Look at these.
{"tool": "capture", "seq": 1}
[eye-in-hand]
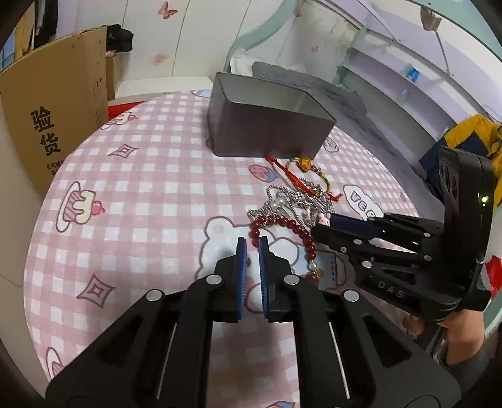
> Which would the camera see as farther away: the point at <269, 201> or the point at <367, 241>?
The point at <269, 201> is more distant.
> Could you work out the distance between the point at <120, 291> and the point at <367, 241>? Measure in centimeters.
Around 18.4cm.
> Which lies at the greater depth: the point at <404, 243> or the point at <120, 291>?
My answer is the point at <404, 243>.
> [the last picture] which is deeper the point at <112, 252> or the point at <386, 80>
The point at <386, 80>.
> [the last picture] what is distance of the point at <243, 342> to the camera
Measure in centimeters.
Around 10.1cm.
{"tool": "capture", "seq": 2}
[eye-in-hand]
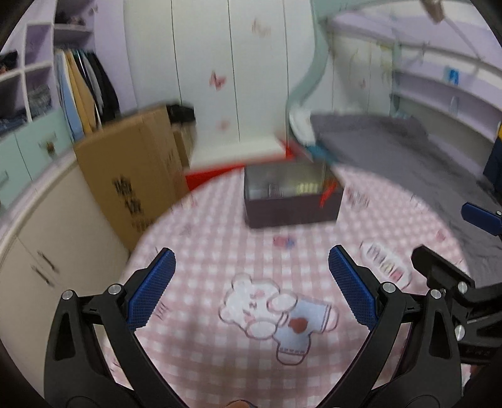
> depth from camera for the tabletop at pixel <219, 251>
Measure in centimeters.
The camera is 26.4cm from the tabletop at pixel <219, 251>.
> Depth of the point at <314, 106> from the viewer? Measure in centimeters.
Roughly 137.5cm from the viewpoint.
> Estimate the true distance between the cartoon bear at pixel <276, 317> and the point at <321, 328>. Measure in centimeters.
It comes to 5.2cm.
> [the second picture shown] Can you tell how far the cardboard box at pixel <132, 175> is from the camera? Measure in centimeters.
Around 73.1cm.
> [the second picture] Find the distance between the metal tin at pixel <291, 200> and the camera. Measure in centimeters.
Looks like 25.6cm.
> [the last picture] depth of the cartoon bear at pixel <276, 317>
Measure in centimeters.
18.0cm, roughly.
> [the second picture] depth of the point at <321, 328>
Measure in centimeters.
Depth: 16.1cm.
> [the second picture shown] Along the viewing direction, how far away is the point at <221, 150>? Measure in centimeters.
It's 133.5cm away.
